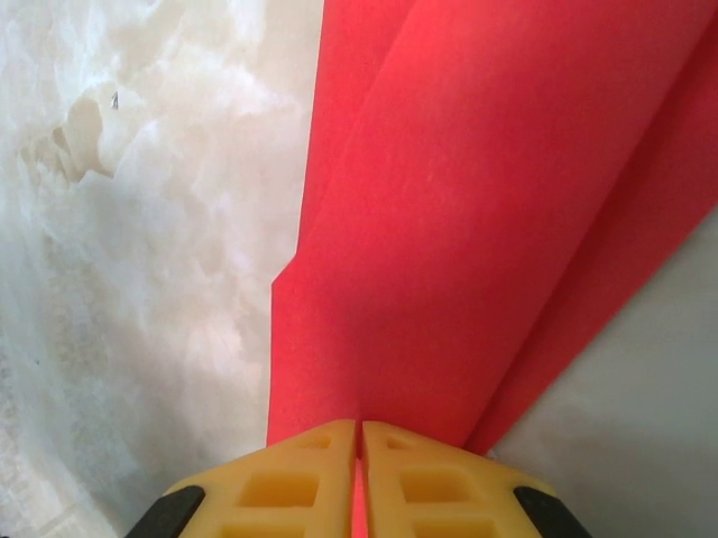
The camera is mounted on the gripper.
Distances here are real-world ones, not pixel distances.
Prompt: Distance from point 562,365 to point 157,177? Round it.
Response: roughly 11 centimeters

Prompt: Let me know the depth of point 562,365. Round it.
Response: Approximately 7 centimeters.

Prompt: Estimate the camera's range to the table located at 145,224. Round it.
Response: It's 13 centimeters away.

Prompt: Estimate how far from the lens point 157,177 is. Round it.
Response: Somewhere near 13 centimeters.

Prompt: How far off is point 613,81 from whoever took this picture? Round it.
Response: Approximately 6 centimeters.

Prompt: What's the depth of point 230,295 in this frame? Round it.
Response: About 11 centimeters.

